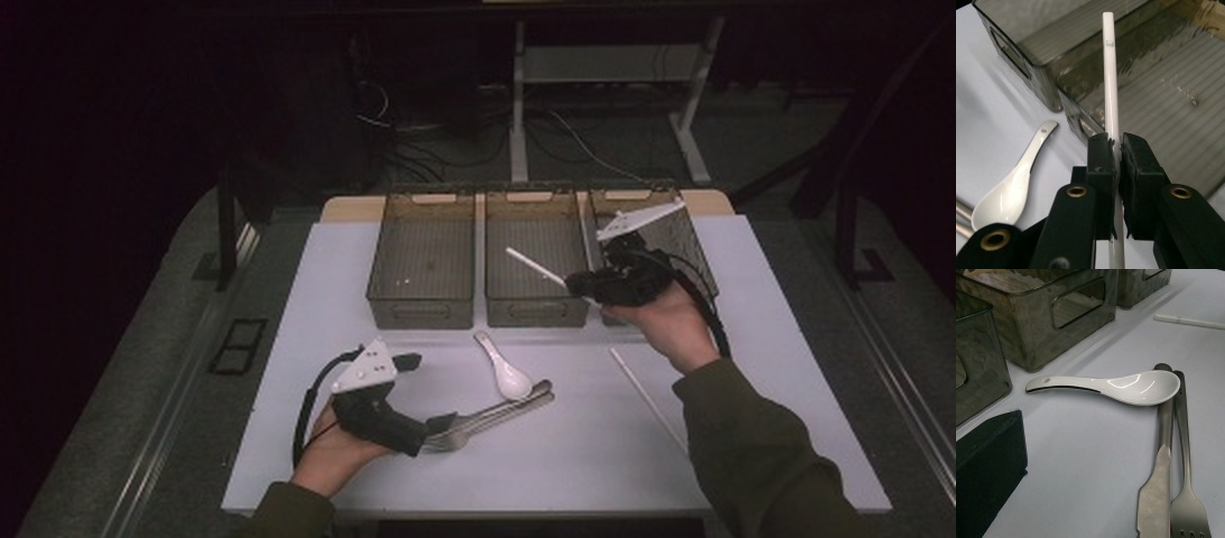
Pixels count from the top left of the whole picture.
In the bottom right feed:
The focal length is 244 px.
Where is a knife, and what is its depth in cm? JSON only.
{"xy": [1159, 475], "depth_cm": 16.9}
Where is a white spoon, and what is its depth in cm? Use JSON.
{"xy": [1118, 387], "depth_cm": 22.7}
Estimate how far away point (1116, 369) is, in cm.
25.0
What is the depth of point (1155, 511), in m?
0.153
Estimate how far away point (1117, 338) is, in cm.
29.0
